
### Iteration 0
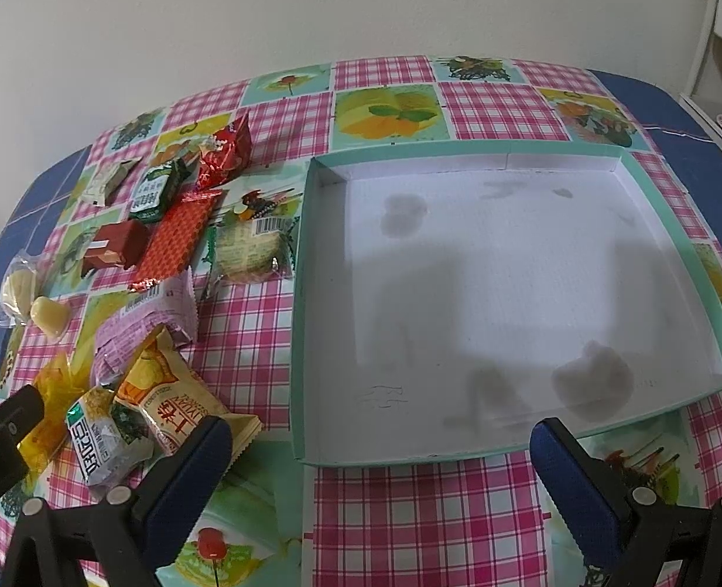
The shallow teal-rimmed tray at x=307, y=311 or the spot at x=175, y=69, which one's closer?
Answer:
the shallow teal-rimmed tray at x=307, y=311

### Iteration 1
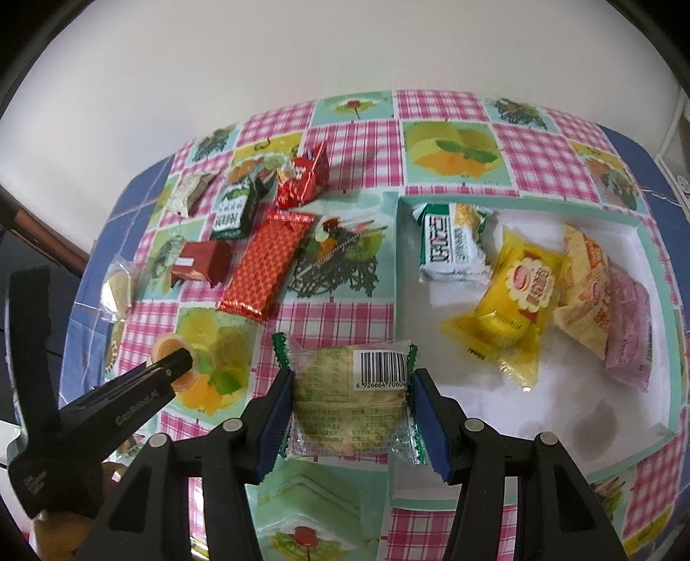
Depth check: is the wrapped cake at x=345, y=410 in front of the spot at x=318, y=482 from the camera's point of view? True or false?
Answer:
true
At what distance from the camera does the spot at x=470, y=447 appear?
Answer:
~6.5 centimetres
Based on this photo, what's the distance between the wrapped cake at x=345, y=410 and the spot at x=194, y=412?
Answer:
~19.5 centimetres

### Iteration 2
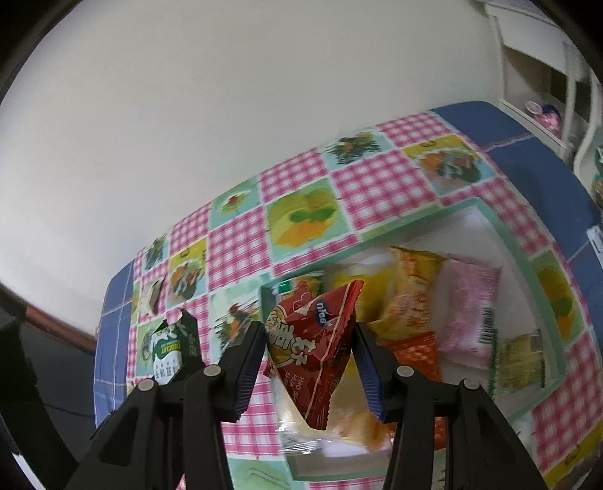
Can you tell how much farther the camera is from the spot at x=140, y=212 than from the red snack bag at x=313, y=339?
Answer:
~33.7 centimetres
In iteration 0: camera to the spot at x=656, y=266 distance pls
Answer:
~21.6 centimetres

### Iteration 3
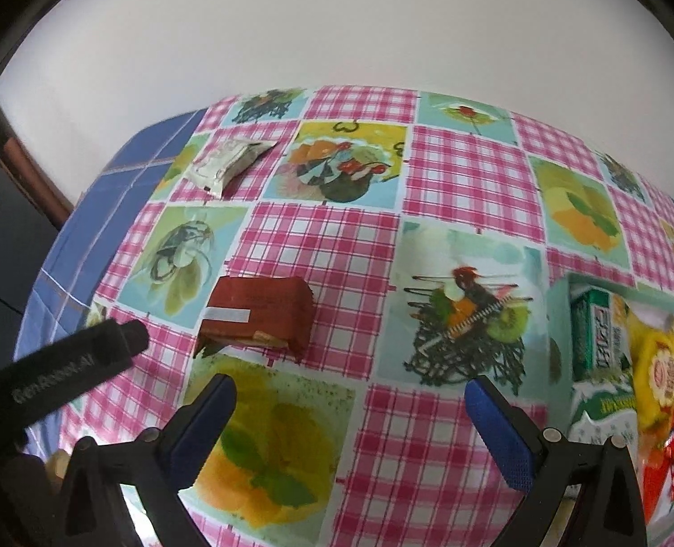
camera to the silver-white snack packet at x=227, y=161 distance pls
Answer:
~24.1 centimetres

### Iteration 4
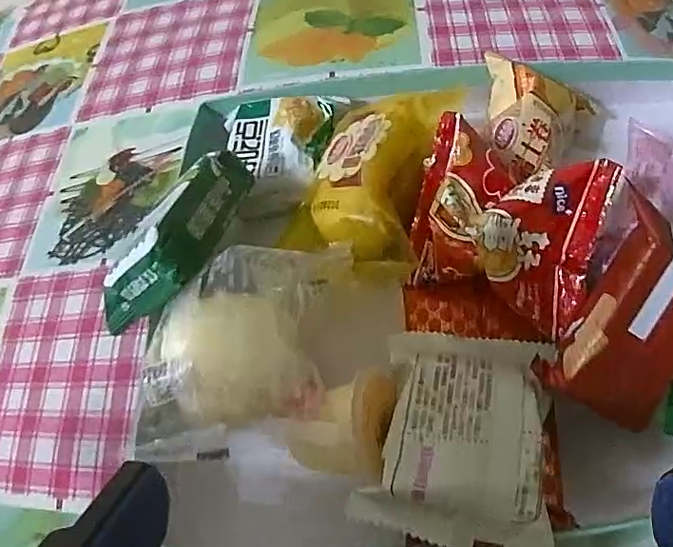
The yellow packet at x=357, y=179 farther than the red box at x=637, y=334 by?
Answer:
~5.1 centimetres
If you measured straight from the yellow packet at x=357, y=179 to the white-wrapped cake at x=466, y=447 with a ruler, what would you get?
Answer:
~11.2 centimetres
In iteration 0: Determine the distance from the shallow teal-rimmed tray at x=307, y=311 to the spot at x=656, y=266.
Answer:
~27.2 centimetres

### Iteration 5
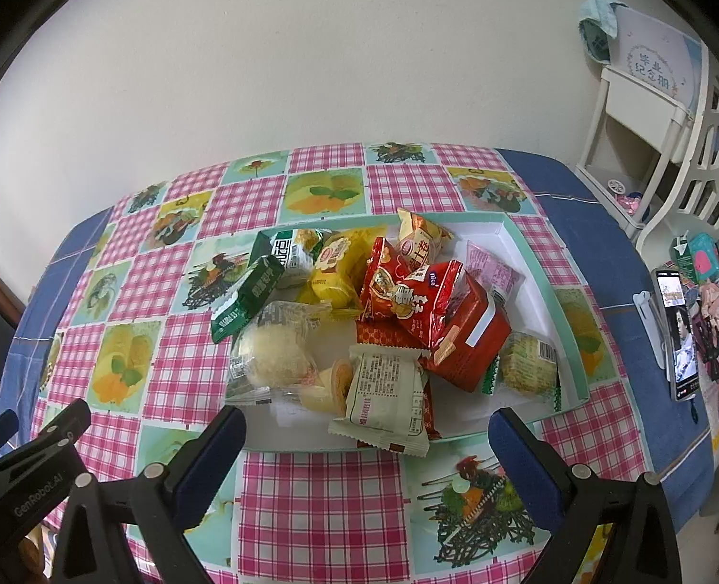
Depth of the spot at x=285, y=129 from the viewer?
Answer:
~46.0 centimetres
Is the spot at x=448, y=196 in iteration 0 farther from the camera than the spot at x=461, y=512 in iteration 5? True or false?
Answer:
true
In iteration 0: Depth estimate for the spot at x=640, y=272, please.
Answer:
~21.6 centimetres
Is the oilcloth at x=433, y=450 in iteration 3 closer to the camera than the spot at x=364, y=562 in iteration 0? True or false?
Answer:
true
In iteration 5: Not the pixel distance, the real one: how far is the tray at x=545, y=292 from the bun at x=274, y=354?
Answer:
~25.6 centimetres
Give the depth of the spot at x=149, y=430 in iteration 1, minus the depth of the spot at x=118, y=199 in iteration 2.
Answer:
-18.8 centimetres
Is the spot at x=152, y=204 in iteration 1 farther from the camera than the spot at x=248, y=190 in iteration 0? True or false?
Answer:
true
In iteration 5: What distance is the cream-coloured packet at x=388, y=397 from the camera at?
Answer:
~18.6 centimetres
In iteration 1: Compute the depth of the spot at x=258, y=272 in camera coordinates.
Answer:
~23.6 centimetres
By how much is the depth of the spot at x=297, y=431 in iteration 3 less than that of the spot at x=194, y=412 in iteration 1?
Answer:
7.0 centimetres
